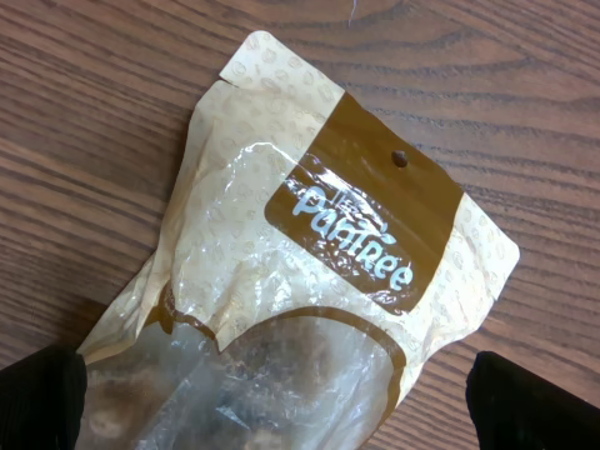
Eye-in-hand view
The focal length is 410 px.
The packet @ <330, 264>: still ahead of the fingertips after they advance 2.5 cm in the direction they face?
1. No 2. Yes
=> 2. Yes
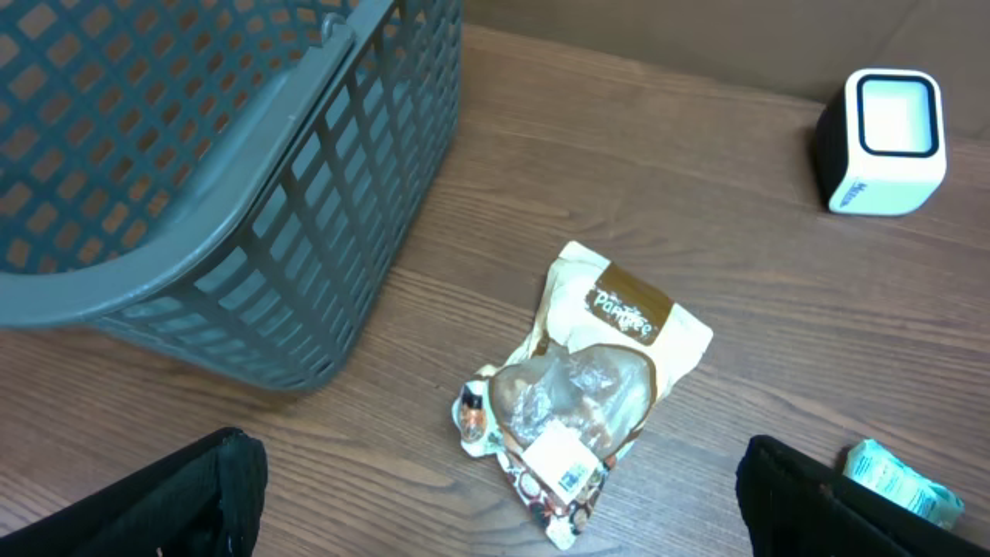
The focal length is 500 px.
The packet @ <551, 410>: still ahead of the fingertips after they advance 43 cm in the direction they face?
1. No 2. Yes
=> 1. No
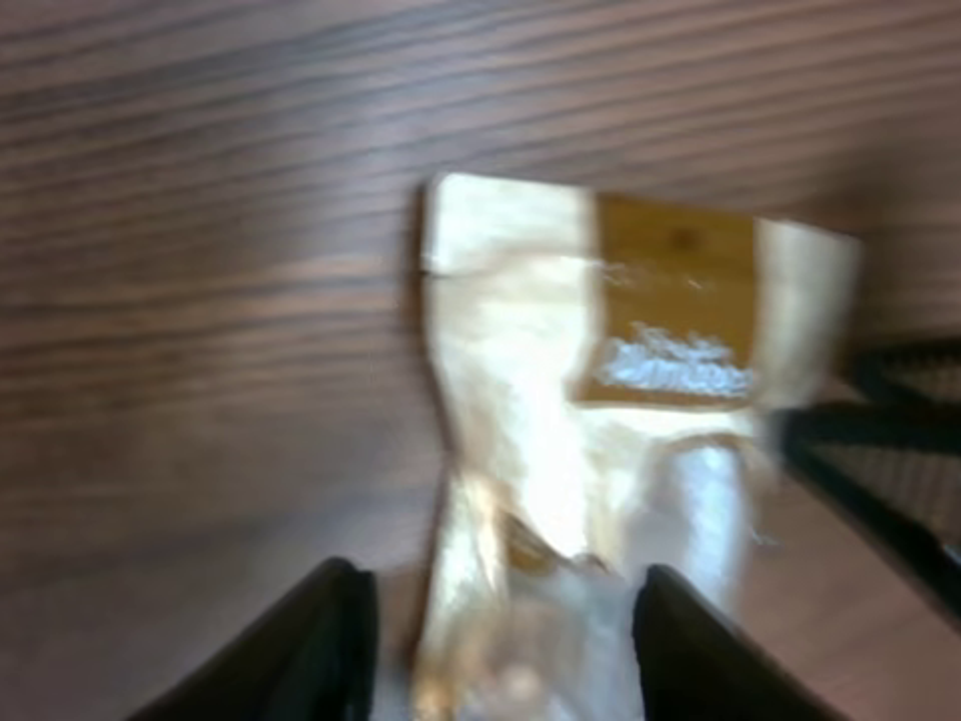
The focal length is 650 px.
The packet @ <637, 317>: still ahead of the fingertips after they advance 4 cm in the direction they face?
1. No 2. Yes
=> 2. Yes
